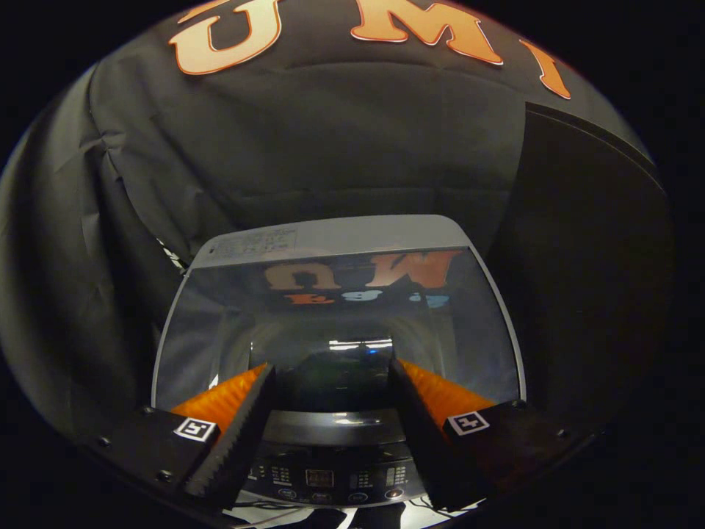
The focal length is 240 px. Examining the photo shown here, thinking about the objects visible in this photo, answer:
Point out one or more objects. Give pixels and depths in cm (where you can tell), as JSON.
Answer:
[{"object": "glass lid", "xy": [338, 323]}, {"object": "washing machine", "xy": [332, 239], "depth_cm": 31.1}]

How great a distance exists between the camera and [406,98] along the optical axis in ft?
1.338

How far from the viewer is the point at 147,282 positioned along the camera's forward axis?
57.4 cm

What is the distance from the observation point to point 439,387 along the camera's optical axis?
0.106m

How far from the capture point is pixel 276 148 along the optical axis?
511 mm

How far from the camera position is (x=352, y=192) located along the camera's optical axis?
0.618 m

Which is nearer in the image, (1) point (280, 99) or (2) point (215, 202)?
(1) point (280, 99)

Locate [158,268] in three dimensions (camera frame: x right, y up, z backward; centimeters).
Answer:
(-66.0, -1.3, -61.0)

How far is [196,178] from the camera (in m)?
0.556

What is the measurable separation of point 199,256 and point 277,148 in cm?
38.7

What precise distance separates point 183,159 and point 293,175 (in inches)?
13.97

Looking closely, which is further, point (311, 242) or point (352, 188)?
point (352, 188)

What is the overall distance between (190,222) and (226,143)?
336 mm

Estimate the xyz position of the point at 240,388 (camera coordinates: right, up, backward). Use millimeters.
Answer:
(-62, -81, -105)

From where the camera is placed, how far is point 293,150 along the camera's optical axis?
520mm

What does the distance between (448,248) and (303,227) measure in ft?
0.670

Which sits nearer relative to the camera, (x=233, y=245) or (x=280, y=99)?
(x=233, y=245)

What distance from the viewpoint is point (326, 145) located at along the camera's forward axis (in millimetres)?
512
